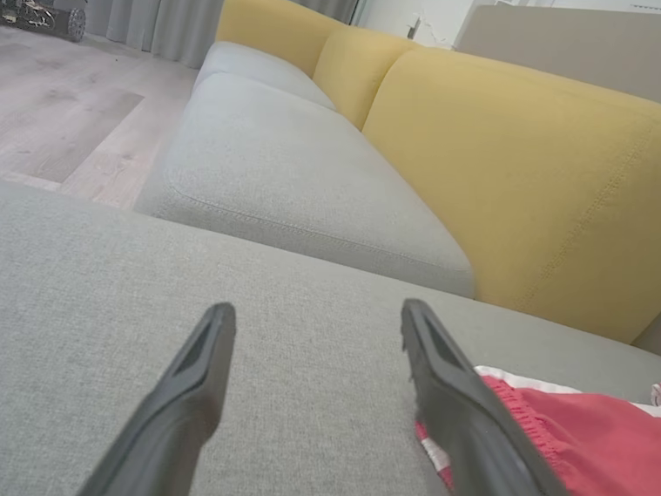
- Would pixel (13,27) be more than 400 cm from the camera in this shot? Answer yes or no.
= no
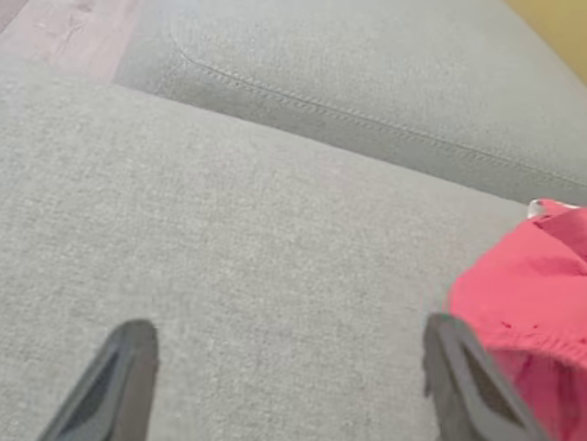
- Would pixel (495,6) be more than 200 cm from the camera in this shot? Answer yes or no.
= no
